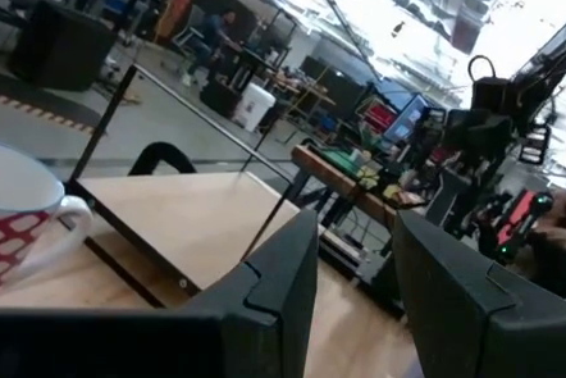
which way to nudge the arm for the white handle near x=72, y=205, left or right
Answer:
left
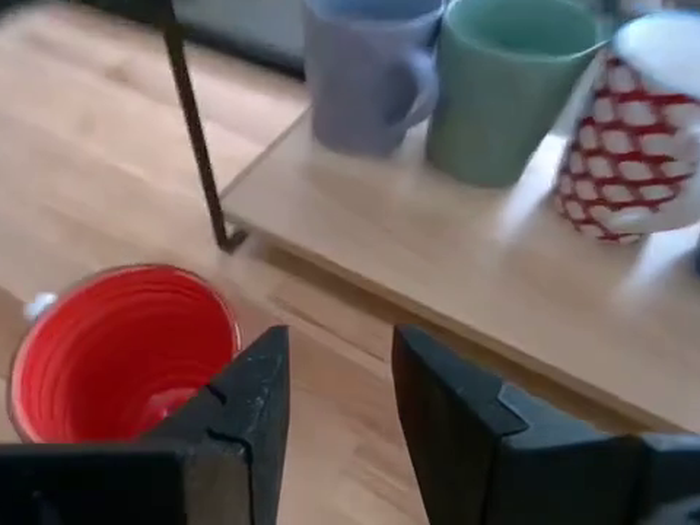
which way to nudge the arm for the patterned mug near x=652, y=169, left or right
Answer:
right
